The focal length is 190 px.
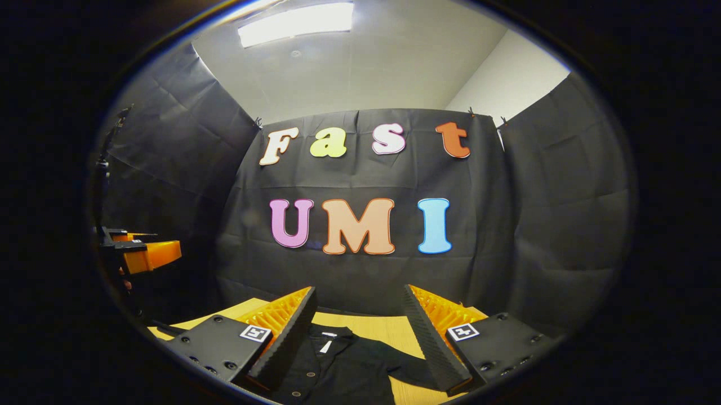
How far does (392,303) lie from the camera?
2.669 feet

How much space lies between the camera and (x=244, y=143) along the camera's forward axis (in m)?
1.056

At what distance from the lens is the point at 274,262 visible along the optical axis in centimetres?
94.5

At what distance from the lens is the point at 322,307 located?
2.855ft

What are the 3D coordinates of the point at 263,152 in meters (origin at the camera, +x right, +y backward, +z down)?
(-0.653, -1.107, -0.547)

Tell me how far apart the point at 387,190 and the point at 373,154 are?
0.262m

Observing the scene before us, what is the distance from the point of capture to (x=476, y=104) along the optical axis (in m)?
1.290

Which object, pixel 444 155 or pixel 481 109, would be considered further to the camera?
pixel 481 109

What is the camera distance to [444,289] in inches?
30.14

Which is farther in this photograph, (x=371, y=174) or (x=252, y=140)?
(x=252, y=140)

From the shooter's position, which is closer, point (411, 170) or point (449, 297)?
point (449, 297)

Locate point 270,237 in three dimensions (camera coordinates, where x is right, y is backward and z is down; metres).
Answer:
(-0.489, -0.970, 0.110)

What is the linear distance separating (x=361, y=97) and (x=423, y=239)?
244.5cm

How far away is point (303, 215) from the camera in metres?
0.966

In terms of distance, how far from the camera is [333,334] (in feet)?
1.804

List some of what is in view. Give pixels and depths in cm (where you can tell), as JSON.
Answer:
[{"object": "table", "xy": [388, 326], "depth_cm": 65.1}, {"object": "garment", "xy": [343, 368]}, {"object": "thin dark stand", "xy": [103, 169]}]

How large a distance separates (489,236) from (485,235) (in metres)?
0.026

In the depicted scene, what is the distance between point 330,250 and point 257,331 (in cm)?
85.8
